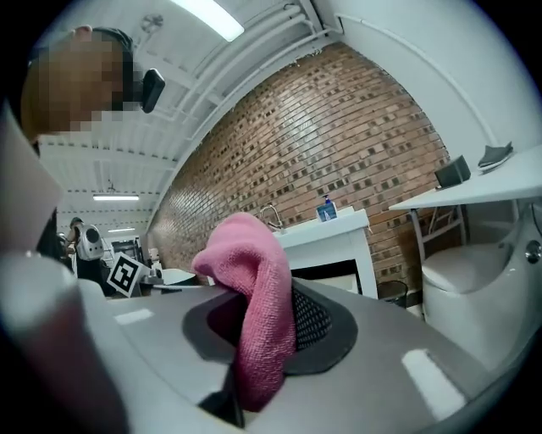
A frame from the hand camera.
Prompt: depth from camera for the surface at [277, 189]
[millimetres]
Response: Its depth is about 1042 millimetres.

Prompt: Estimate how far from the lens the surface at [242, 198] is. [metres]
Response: The camera is 1.243 metres from the surface at [242, 198].

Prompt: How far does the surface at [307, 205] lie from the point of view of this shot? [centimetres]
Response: Looks like 91.7 centimetres.

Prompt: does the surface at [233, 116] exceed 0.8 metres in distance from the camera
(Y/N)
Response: Y

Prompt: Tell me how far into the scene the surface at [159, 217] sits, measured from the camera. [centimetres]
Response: Roughly 309.6 centimetres.

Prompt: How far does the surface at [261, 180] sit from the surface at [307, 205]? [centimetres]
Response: Roughly 47.8 centimetres.

